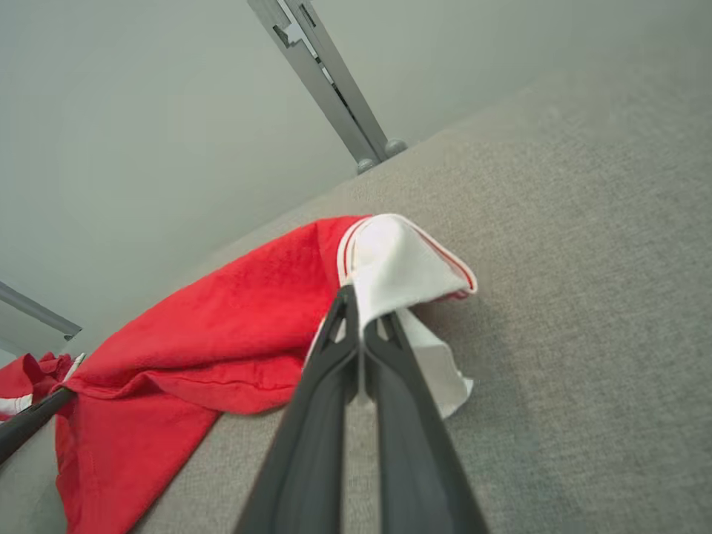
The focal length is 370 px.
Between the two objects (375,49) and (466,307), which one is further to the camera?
(375,49)

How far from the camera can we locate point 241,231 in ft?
2.531

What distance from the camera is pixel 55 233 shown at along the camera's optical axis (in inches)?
29.94

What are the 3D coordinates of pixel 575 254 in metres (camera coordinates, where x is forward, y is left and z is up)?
(0.195, -0.116, 0.006)

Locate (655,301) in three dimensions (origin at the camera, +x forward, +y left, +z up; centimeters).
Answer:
(16.1, -13.2, -1.5)

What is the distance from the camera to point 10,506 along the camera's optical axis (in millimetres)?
345

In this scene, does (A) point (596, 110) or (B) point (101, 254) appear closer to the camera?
(A) point (596, 110)

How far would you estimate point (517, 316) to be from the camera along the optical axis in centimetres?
18.9

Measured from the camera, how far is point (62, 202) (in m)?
0.712

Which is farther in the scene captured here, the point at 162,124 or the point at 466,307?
the point at 162,124

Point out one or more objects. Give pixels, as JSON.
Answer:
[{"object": "white cloth", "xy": [393, 268]}]

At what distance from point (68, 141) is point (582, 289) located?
2.647ft

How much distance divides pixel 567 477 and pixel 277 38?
2.019ft

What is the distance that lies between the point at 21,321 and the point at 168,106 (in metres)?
0.720

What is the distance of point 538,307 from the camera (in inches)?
7.35

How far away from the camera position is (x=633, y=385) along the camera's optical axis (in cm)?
14.8

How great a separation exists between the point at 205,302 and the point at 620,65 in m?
0.359

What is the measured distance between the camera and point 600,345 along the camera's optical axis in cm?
16.2
